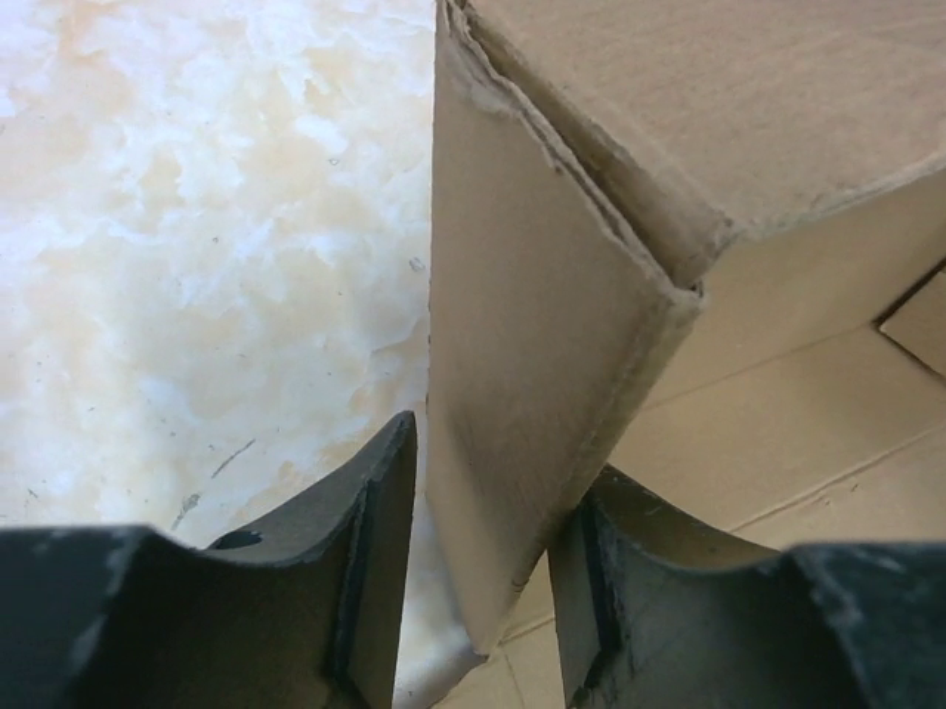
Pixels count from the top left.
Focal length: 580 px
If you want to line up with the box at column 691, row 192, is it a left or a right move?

Right

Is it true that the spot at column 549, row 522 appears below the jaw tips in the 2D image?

Yes

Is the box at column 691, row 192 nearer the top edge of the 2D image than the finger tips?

Yes

